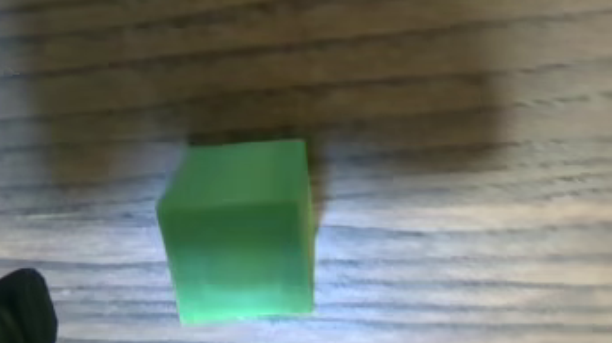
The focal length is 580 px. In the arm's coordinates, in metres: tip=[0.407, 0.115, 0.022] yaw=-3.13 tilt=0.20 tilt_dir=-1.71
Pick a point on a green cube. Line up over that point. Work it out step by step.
Green cube: pixel (239, 228)
Going straight down, the gripper lands at: (332, 207)
Offset right in the picture: about -0.018 m
Offset up in the picture: about 0.009 m (as if seen from straight overhead; perspective puts the point's pixel below the landing spot)
Picture right, in the arm's axes = (cos(yaw), sin(yaw)) = (cos(-3.13), sin(-3.13)) = (-1.000, -0.012)
Picture up, in the arm's axes = (-sin(yaw), cos(yaw)) = (0.012, -1.000)
Move = offset right * picture right + offset up * picture up = -0.018 * (-1.000, -0.012) + 0.009 * (0.012, -1.000) = (0.018, -0.009) m
Target = tip + move = (0.407, 0.115) + (0.018, -0.009) = (0.425, 0.106) m
Distance to move = sqrt(0.018^2 + (-0.009)^2) = 0.02012 m
Lined up before moving (within 0.02 m)? 0.02012 >= 0.02, so no
